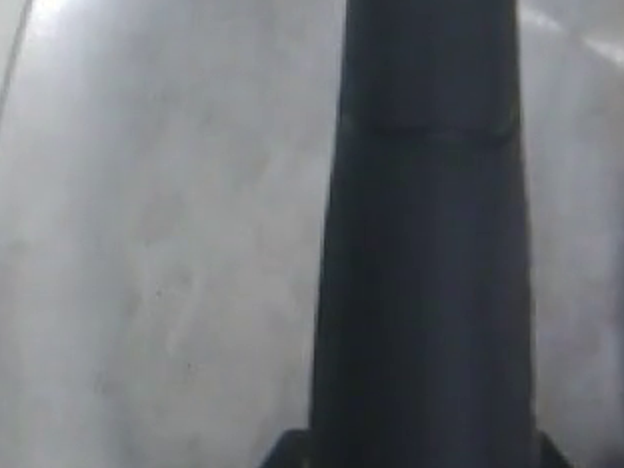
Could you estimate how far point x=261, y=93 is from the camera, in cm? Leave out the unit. 18.8
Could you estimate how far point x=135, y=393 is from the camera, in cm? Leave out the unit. 18.9
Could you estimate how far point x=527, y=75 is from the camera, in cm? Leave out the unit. 14.5
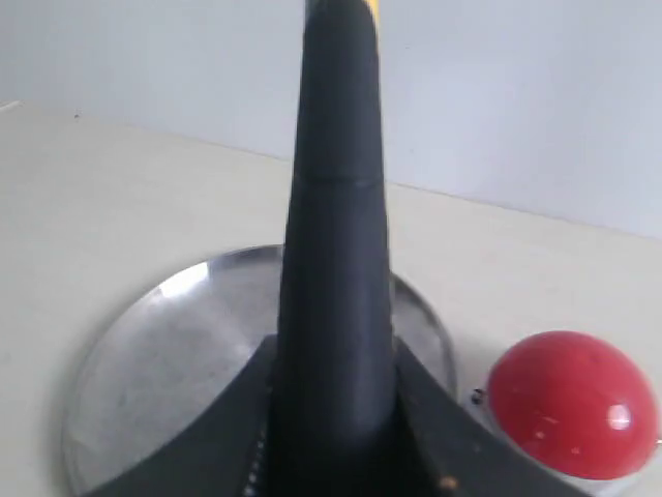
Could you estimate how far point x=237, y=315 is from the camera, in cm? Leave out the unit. 41.3
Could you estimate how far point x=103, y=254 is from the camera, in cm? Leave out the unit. 48.3
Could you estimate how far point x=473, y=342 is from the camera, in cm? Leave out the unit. 38.8
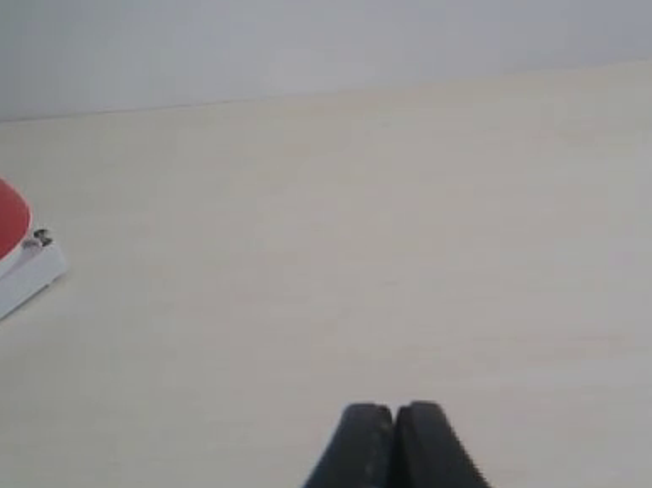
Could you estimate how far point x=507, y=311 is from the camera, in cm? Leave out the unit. 42.8
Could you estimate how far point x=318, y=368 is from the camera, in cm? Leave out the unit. 40.6
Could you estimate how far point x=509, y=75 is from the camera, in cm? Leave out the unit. 68.6
